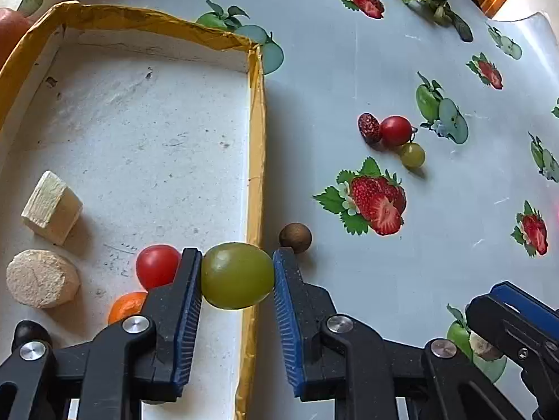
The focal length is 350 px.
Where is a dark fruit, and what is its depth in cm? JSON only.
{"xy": [370, 131], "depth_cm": 29.7}
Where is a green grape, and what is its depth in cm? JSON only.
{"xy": [236, 271], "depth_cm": 10.8}
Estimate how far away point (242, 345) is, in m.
0.177
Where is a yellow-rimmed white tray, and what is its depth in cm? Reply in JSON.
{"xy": [145, 108], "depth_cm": 26.6}
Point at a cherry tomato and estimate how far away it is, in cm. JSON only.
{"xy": [158, 260], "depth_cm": 18.7}
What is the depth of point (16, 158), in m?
0.218
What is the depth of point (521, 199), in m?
0.327
